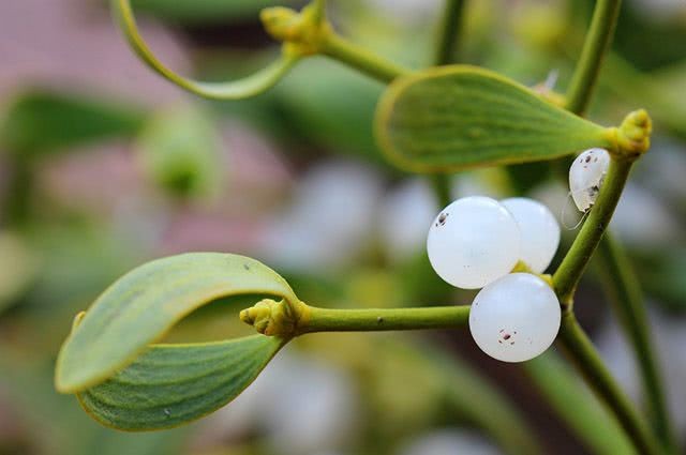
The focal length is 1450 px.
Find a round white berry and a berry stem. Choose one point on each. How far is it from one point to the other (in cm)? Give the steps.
Round white berry: pixel (473, 242), depth ≈ 14.1 cm
Berry stem: pixel (379, 318), depth ≈ 13.6 cm
Gap in the image plane ≈ 1.2 cm
Depth gap = 14.1 - 13.6 = 0.5 cm
Total distance = √(gap in the image plane² + depth gap²) = √(1.2² + 0.5²) = 1.3 cm
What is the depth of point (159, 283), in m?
0.127
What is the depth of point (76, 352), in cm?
12.2
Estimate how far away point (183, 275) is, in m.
0.128
